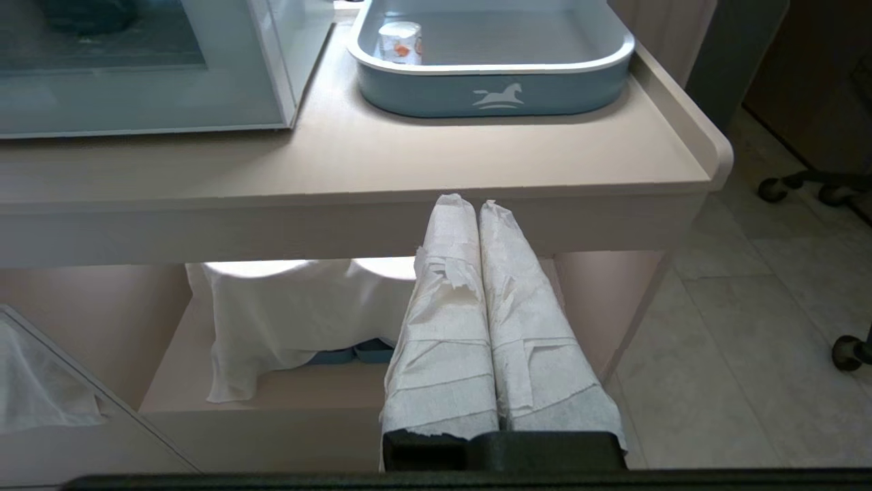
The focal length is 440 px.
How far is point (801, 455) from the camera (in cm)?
107.8
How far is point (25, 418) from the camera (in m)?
0.77
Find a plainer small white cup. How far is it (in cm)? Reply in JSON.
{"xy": [398, 33], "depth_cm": 51.6}
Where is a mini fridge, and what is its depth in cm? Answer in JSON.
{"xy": [122, 67], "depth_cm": 42.4}
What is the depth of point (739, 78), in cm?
170.3
